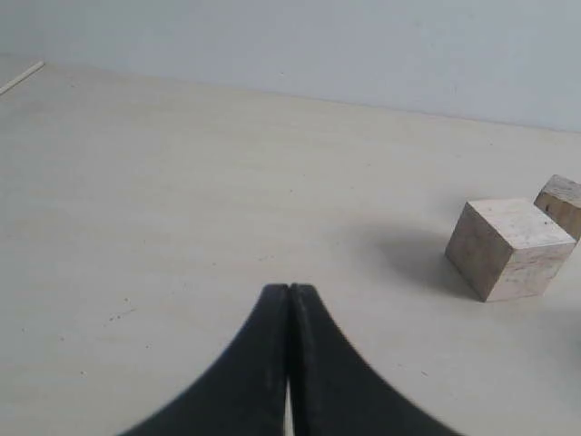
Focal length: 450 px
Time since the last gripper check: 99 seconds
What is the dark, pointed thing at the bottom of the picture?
The robot's gripper
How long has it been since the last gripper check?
It has been 99 seconds since the last gripper check.
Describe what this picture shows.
A mostly bare, pale tan surface with a couple of light-coloured blocks near the right side and a dark gripper at the bottom.
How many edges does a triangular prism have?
Nine edges
how far away is the mid-sized cube seen at (508,246) from the surface at (99,281)
about 30.4 cm
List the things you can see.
Tan surface, two blocks, dark gripper, pale wall
